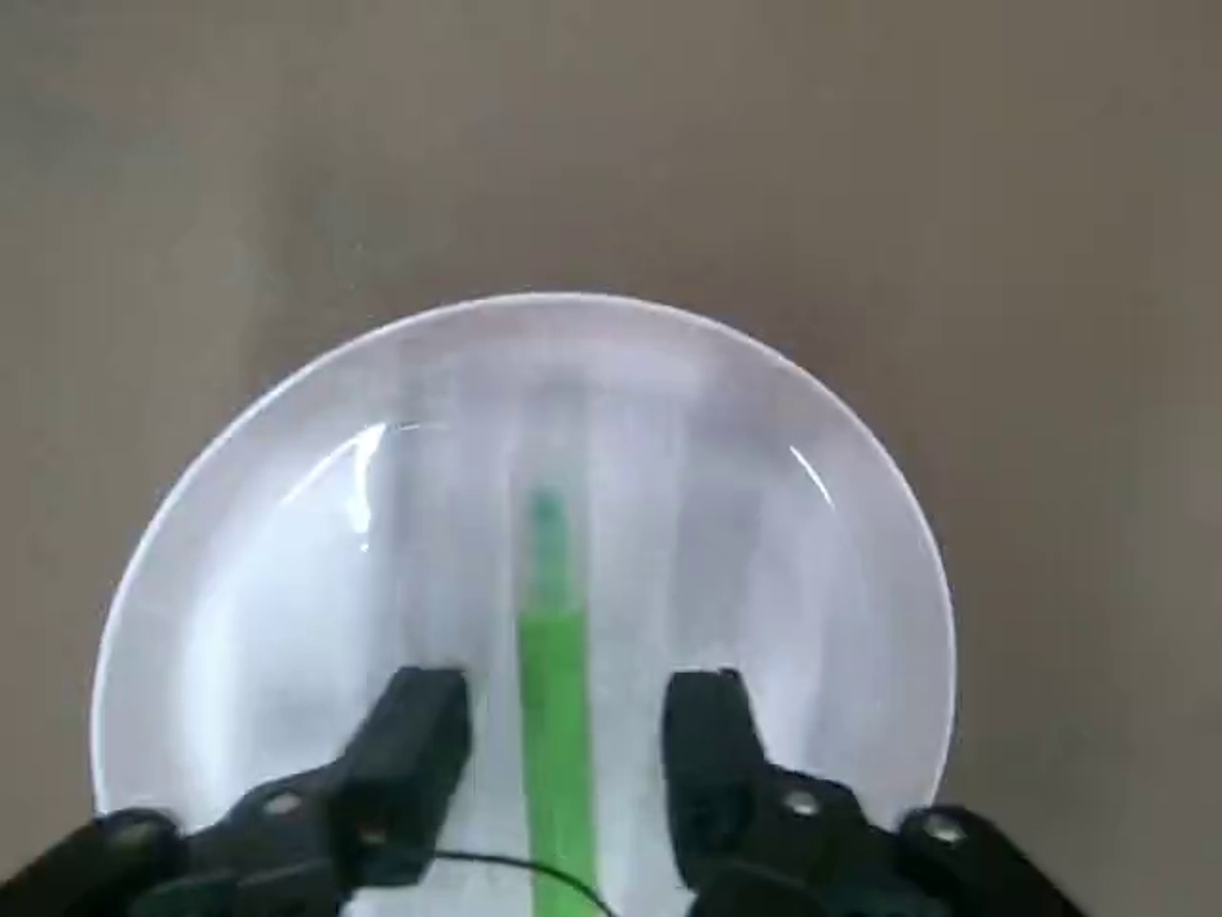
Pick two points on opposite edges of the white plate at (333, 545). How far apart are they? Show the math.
Real size ≈ 17.8 cm
Edge pixels: (159, 512), (953, 671)
Size in the image = √((953 − 159)² + (671 − 512)²) = 810 px
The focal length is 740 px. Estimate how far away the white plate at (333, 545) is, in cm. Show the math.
Distance = focal length × real size / size in the image = 740 × 17.8 / 810 = 16.3 cm
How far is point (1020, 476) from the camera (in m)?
0.19
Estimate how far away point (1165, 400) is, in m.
0.20
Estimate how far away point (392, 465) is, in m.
0.16
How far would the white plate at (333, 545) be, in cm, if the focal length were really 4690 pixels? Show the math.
Distance = focal length × real size / size in the image = 4690 × 17.8 / 810 = 103.1 cm
